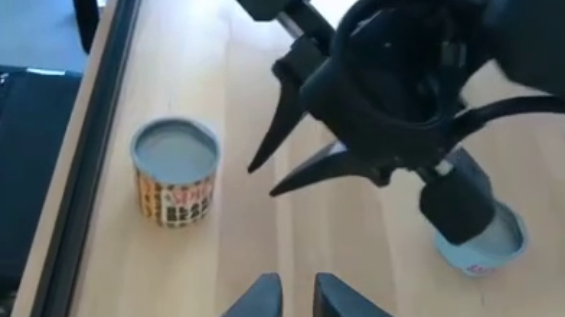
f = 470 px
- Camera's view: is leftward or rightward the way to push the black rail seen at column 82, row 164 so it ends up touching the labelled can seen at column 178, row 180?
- Rightward.
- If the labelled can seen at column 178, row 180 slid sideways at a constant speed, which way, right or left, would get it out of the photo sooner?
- Left.
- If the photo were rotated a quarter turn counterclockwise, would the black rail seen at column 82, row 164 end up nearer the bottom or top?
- Bottom.
